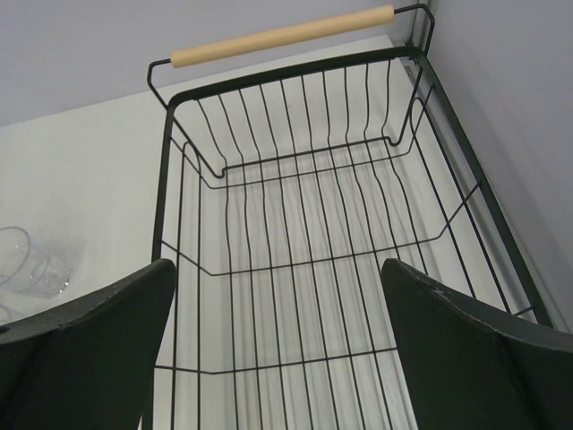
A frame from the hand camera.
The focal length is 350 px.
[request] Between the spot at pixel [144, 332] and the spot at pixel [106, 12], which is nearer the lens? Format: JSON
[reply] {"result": "spot at pixel [144, 332]"}
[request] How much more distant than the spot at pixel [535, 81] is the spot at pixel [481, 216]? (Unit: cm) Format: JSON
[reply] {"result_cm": 6.5}
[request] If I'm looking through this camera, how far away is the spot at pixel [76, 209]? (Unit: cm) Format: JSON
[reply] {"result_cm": 56.2}
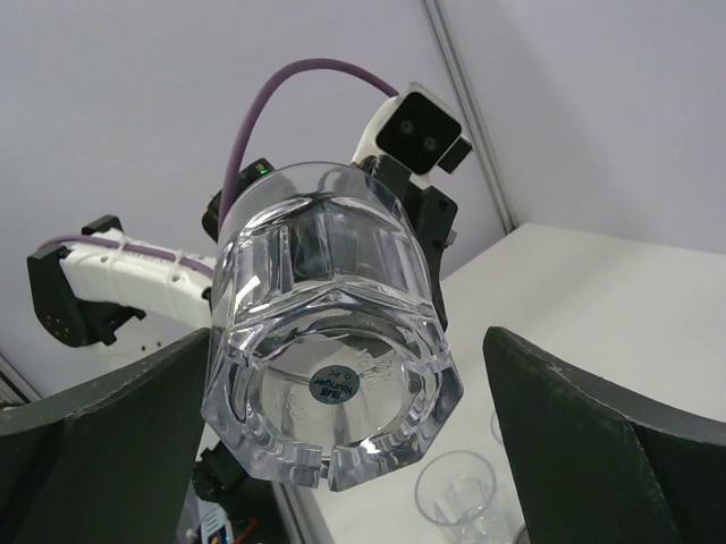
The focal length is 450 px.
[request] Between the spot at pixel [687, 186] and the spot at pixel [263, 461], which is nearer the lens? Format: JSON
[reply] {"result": "spot at pixel [263, 461]"}
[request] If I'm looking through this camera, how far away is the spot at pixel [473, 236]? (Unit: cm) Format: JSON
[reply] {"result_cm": 107.5}
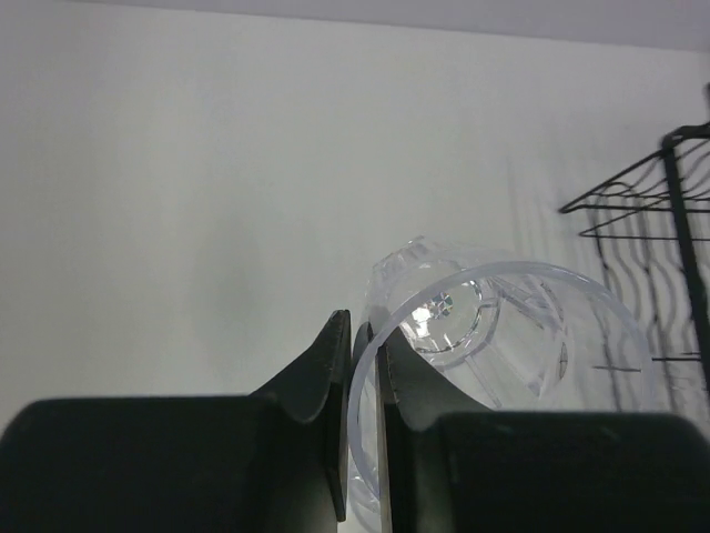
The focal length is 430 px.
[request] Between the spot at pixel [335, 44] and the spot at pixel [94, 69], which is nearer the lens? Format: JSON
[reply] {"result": "spot at pixel [94, 69]"}
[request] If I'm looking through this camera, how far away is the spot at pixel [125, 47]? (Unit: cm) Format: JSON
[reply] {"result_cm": 41.3}
